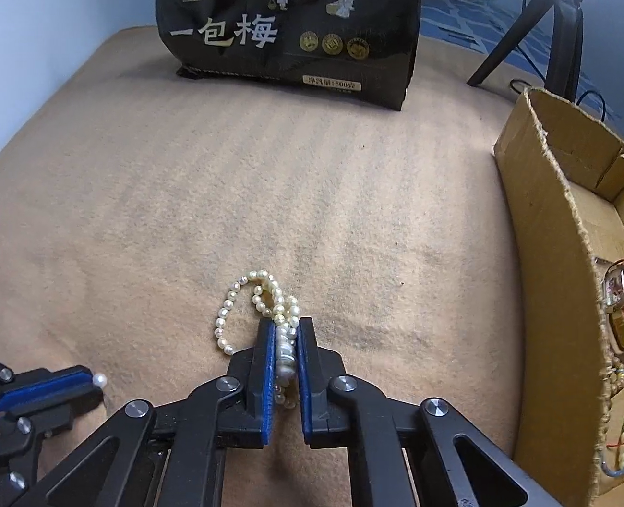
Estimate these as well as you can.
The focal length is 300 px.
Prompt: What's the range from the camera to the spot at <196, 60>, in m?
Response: 0.223 meters.

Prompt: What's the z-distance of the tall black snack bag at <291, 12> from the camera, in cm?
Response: 16.7 centimeters.

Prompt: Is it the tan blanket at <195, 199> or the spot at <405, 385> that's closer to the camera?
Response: The spot at <405, 385>.

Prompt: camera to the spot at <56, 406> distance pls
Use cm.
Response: 8.1 centimeters.

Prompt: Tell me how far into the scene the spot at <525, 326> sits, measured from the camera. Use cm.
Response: 12.0 centimeters.

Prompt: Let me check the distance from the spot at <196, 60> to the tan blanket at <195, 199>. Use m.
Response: 0.170 meters.

